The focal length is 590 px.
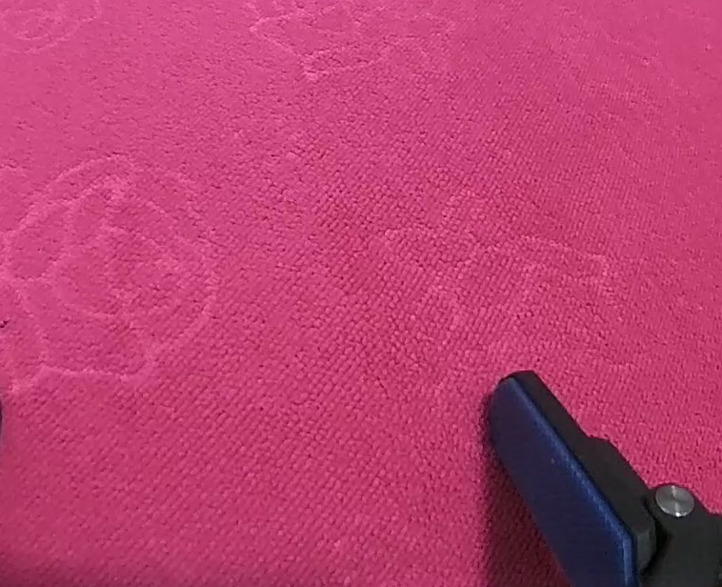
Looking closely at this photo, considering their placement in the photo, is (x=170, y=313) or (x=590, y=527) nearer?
(x=590, y=527)

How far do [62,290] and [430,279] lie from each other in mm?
85

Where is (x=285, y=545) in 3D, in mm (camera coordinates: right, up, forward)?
(-13, -49, 106)

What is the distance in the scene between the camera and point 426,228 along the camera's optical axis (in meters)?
0.146

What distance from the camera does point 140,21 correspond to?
0.167m

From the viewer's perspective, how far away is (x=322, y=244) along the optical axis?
0.139 metres

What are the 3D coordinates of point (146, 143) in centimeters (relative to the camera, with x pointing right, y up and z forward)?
(-5.6, 3.9, 14.4)

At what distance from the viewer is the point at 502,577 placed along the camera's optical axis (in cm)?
11.0

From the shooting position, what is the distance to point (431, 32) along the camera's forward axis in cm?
18.4

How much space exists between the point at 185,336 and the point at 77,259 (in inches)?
1.29

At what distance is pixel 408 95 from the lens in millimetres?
167

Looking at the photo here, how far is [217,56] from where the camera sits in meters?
0.164

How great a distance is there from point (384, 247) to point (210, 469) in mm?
65

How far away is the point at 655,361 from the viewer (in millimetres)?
140

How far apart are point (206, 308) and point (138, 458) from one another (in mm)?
36

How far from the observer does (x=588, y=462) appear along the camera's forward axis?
0.091 m

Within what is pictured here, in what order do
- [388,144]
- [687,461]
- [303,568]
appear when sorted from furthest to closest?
1. [388,144]
2. [687,461]
3. [303,568]

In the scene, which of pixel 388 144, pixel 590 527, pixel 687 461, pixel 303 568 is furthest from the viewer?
pixel 388 144

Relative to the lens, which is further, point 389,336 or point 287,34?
point 287,34

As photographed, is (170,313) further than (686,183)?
No

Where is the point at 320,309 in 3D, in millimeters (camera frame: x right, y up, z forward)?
(-9, -3, 131)

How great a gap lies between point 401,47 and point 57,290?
0.128 meters

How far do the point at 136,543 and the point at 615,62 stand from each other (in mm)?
215
